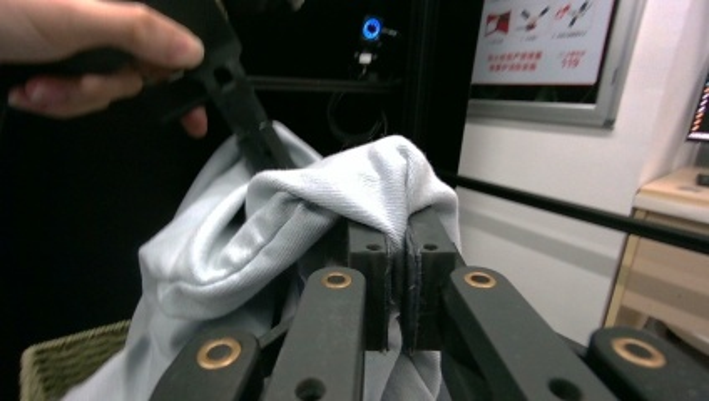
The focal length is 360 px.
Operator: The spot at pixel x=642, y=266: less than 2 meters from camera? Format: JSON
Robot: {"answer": true}
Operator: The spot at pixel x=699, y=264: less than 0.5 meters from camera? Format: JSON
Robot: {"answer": false}
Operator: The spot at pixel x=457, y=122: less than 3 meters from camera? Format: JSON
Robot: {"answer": true}
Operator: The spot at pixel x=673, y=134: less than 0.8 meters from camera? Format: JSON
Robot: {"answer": false}
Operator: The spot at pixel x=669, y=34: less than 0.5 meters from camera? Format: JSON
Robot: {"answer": false}
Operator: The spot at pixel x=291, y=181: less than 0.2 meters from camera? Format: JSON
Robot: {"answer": true}
